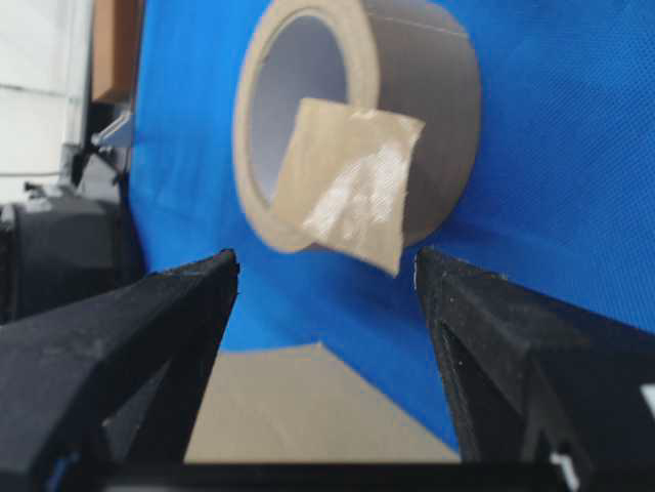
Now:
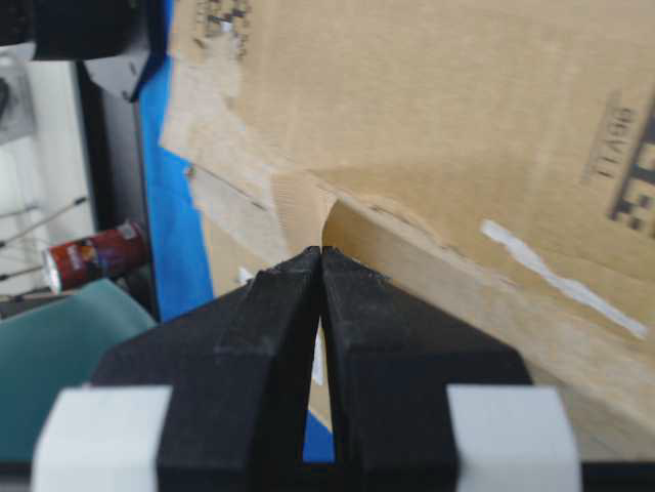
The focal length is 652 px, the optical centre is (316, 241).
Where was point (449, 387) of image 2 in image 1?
moved
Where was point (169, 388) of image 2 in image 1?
moved
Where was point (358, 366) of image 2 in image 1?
on the gripper
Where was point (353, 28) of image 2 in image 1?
out of view
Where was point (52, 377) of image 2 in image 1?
out of view
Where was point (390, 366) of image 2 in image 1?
on the gripper
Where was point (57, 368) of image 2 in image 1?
out of view
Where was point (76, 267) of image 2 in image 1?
out of view
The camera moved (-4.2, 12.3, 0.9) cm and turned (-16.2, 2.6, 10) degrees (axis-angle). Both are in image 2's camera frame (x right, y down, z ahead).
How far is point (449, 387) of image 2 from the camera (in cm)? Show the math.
In image 1: it moved, so can't triangulate
Depth by eye ≈ 6.8 cm
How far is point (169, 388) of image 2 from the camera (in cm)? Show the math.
In image 1: it moved, so can't triangulate
Depth by eye ≈ 6.8 cm
